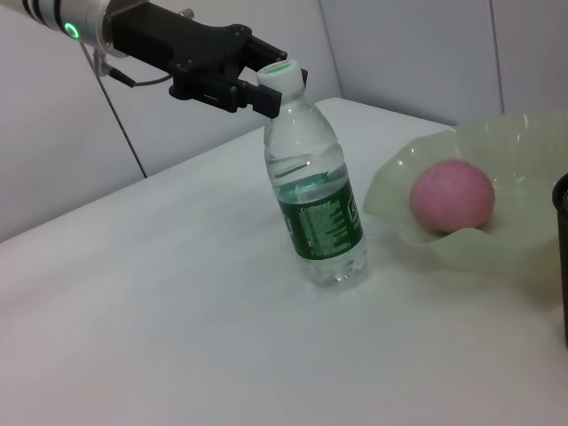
### How long is the bottle in reality? Report lengths in centimeters.
18.3 cm.

### What would you say the width of the bottle is? Report lengths in centimeters.
5.7 cm.

### Which of the pale green translucent fruit plate and the bottle is at the front, depth-wise?
The bottle.

